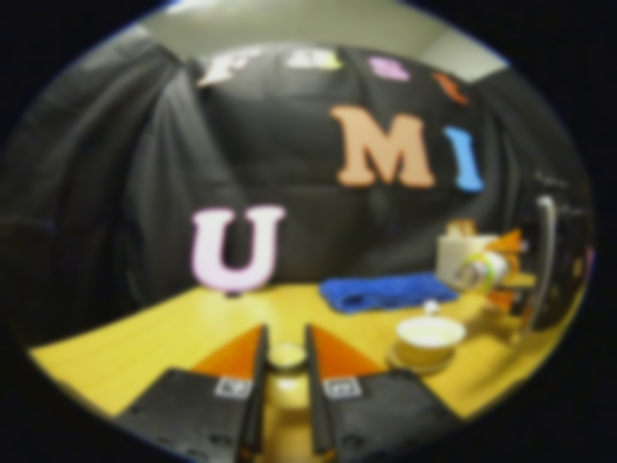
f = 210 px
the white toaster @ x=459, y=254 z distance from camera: 51 cm
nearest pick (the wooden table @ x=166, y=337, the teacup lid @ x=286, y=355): The teacup lid
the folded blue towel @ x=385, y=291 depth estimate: 47 cm
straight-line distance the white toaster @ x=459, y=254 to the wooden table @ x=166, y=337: 76 cm
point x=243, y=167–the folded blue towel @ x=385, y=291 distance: 64 cm
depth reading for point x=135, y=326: 25 cm
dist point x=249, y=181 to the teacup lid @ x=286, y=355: 68 cm
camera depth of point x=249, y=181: 69 cm
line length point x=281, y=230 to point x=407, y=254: 47 cm
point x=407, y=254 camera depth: 70 cm
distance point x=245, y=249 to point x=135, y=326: 48 cm
